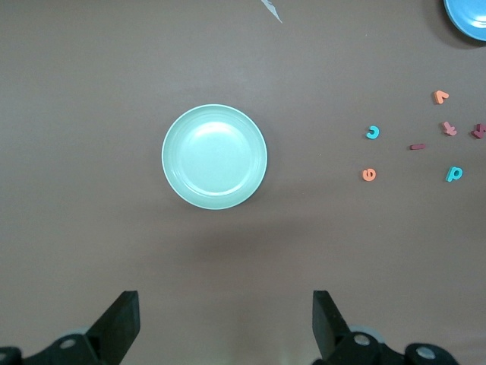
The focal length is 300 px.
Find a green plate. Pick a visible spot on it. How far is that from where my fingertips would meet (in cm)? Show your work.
Where the fingertips would meet: at (226, 297), depth: about 16.4 cm
Green plate: at (213, 147), depth: about 56.9 cm
Forward = object depth - fingertip depth = 56.9 - 16.4 = 40.5 cm
Right of the fingertips: about -5.1 cm
Down from the fingertips: about -13.5 cm
Distance = sqrt(forward^2 + right^2 + down^2) = sqrt(40.5^2 + (-5.1)^2 + (-13.5)^2) = 43.0 cm
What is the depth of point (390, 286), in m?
0.64
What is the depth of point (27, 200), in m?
0.58
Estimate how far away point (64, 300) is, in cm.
62.3
